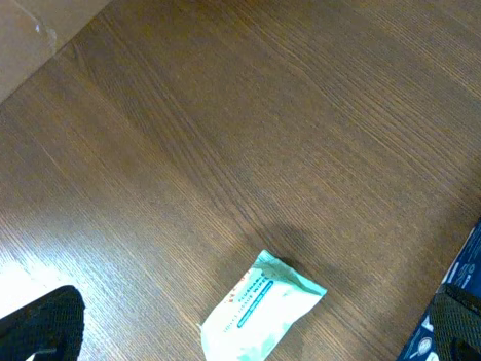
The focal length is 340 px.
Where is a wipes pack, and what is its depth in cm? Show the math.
Pixel: (272, 296)
Opposite edges: (227, 295), (279, 339)
Size in pixels = sqrt((279 - 227)^2 + (339 - 295)^2) = 68 px
True size ≈ 6.1 cm
Distance = focal length * true size / size in pixels = 340 * 6.1 / 68 = 30.5 cm
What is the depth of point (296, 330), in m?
0.323
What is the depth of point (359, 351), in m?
0.313
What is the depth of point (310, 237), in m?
0.340
